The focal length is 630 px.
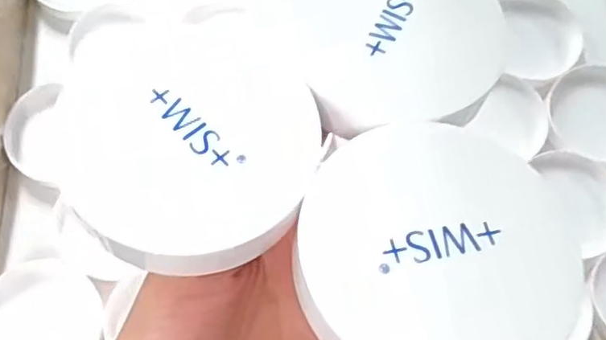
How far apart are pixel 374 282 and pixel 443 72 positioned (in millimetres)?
76

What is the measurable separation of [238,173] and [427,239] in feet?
0.182

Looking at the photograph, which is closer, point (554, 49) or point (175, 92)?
point (175, 92)

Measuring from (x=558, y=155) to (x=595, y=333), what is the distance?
12.4cm

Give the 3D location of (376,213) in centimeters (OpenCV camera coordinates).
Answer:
(2.0, 1.2, 17.4)

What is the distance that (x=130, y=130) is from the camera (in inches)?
7.02

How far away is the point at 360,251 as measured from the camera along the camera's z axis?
0.554 feet

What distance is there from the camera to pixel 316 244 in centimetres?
16.8

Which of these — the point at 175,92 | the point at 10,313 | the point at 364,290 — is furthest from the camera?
the point at 10,313

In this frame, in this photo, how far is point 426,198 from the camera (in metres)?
0.179

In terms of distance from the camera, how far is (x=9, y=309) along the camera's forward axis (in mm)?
409

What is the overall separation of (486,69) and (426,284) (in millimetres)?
78

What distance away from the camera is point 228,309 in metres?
0.192

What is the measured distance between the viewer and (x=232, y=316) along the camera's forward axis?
193 millimetres

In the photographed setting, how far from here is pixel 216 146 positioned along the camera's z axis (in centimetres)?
17.9

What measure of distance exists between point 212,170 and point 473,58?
0.094 meters

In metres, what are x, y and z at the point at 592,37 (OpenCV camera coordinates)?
(0.234, -0.107, 0.515)

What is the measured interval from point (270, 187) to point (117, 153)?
44mm

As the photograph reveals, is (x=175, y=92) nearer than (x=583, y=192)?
Yes

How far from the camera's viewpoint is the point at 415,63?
0.662 ft

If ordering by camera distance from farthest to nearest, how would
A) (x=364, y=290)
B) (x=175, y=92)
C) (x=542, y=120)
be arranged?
(x=542, y=120) → (x=175, y=92) → (x=364, y=290)

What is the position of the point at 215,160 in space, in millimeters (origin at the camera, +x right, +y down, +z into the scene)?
(-25, -3, 178)

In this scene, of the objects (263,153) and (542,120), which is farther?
(542,120)
